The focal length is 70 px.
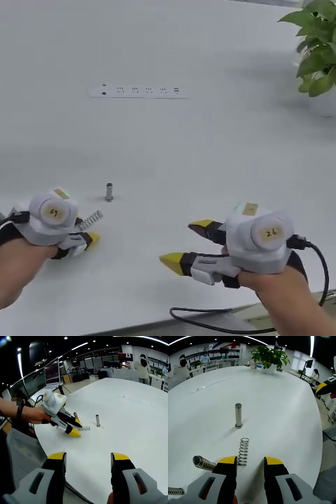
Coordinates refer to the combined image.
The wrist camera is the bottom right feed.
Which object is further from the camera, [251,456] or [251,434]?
[251,434]

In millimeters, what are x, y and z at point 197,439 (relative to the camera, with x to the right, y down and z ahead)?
(-121, 42, 127)

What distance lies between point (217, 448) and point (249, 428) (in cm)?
8.2

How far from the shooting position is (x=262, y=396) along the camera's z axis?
27.7 cm

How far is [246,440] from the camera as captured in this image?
0.476 ft

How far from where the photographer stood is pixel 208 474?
48 mm

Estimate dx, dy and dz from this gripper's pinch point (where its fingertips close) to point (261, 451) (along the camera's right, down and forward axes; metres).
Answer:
(0.015, -0.003, 0.020)

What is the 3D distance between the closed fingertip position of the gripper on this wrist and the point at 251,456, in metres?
0.012

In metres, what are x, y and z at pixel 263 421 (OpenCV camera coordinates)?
(0.028, 0.005, 0.185)

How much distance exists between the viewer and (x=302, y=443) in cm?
15.2

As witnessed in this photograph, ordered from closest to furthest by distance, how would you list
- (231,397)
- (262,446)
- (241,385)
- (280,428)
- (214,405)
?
(262,446) < (280,428) < (214,405) < (231,397) < (241,385)

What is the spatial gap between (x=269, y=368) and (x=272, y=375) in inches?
3.37

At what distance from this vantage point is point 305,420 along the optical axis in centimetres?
21.3

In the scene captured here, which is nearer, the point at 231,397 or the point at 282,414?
the point at 282,414

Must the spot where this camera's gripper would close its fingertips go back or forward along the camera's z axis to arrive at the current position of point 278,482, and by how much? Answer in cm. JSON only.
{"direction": "back", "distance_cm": 6.8}

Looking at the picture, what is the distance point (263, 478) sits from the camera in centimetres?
9.7

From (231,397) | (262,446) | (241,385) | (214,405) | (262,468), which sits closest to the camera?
(262,468)

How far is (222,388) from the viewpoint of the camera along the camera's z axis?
29.9 centimetres

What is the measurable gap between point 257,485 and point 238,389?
0.332m

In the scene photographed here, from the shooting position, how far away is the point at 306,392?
1.576 feet

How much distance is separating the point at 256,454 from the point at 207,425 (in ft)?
0.430

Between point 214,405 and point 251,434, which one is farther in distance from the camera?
point 214,405

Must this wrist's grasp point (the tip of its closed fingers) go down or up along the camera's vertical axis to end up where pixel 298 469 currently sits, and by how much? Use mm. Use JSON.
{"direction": "down", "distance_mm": 39}

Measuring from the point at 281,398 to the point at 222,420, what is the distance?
25.0 cm

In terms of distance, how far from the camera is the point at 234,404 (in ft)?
0.724

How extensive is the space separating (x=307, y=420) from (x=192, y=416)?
38.6cm

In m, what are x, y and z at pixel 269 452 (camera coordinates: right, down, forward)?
(0.034, 0.063, 0.132)
